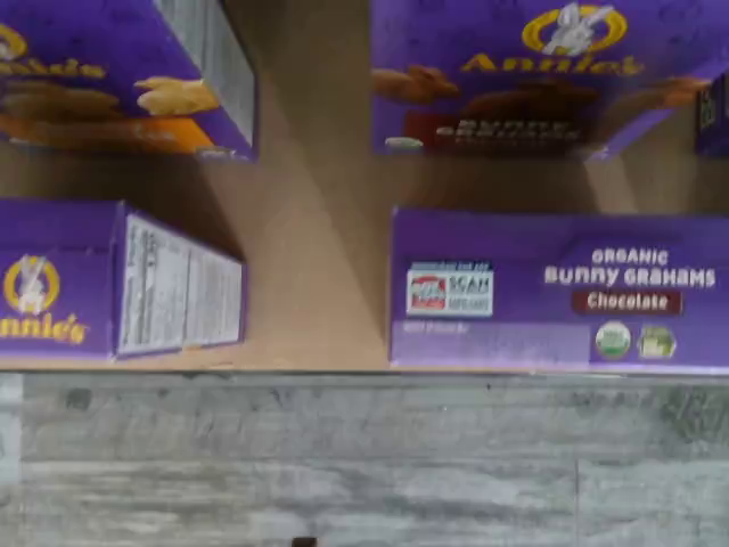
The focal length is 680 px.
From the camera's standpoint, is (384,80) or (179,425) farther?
(179,425)

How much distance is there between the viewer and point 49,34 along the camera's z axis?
24.0 cm

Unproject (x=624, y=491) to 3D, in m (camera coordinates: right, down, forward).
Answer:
(0.167, 0.137, 0.461)

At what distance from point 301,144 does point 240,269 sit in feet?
0.27

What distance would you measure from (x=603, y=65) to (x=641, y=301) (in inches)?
4.73

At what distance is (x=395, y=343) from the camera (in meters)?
0.20

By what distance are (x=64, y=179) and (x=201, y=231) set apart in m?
0.09

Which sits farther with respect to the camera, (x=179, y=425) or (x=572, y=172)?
(x=179, y=425)

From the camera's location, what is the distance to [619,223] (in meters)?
0.20

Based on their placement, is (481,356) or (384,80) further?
(384,80)

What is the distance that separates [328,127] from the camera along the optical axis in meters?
0.40

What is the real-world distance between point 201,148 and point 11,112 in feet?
0.30

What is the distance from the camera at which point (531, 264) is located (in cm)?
19.7

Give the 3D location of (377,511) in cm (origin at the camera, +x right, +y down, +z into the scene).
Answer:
(0.2, 15.0, 46.0)

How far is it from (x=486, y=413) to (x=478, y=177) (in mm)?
162

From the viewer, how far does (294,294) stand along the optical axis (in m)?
0.40

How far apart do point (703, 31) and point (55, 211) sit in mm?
223

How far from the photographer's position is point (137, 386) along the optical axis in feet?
1.52

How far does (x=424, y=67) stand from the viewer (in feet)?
0.91

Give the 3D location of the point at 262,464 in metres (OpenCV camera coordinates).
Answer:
(-0.075, 0.119, 0.462)

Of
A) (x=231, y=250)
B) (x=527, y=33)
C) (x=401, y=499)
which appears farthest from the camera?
(x=401, y=499)

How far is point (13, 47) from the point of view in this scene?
249mm

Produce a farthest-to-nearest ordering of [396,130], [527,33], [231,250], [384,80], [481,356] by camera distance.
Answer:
[231,250], [396,130], [384,80], [527,33], [481,356]
